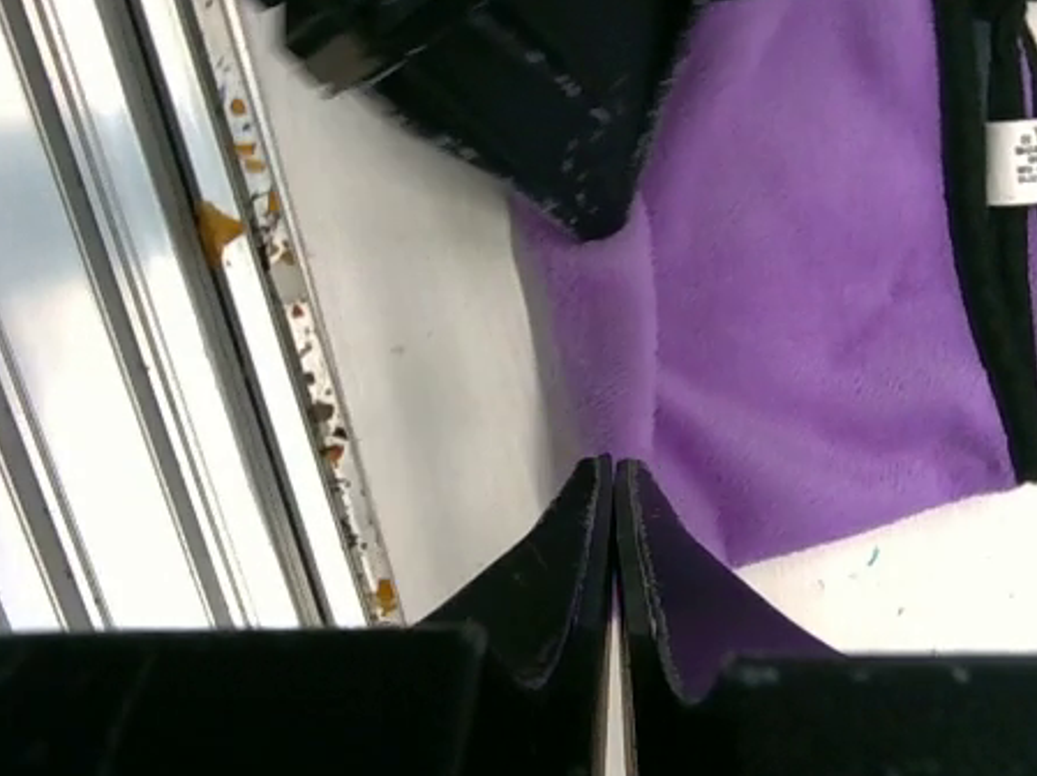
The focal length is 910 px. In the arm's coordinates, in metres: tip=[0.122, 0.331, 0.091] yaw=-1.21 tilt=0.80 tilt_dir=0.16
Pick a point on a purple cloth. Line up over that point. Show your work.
Purple cloth: pixel (765, 345)
Where the gripper would land: (552, 415)
Offset right in the image: about 0.049 m
Offset up in the image: about 0.018 m
Image right, in the arm's axes = (cos(yaw), sin(yaw)) = (cos(-1.21), sin(-1.21)) = (0.353, -0.936)
Image up, in the arm's axes = (-sin(yaw), cos(yaw)) = (0.936, 0.353)
Move = offset right * image right + offset up * image up = 0.049 * (0.353, -0.936) + 0.018 * (0.936, 0.353) = (0.034, -0.040) m
New position = tip + move = (0.122, 0.331) + (0.034, -0.040) = (0.156, 0.291) m
Length of the move = sqrt(0.034^2 + (-0.040)^2) = 0.052 m
Lined up before moving (within 0.02 m)? 0.052 >= 0.02, so no
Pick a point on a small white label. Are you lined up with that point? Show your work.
Small white label: pixel (1035, 155)
Where the gripper would land: (552, 415)
Offset right in the image: about 0.116 m
Offset up in the image: about 0.063 m
Image right, in the arm's axes = (cos(yaw), sin(yaw)) = (cos(-1.21), sin(-1.21)) = (0.353, -0.936)
Image up, in the arm's axes = (-sin(yaw), cos(yaw)) = (0.936, 0.353)
Move = offset right * image right + offset up * image up = 0.116 * (0.353, -0.936) + 0.063 * (0.936, 0.353) = (0.100, -0.086) m
New position = tip + move = (0.122, 0.331) + (0.100, -0.086) = (0.222, 0.245) m
Length of the move = sqrt(0.100^2 + (-0.086)^2) = 0.132 m
Lined up (within 0.02 m)? 0.132 >= 0.02, so no
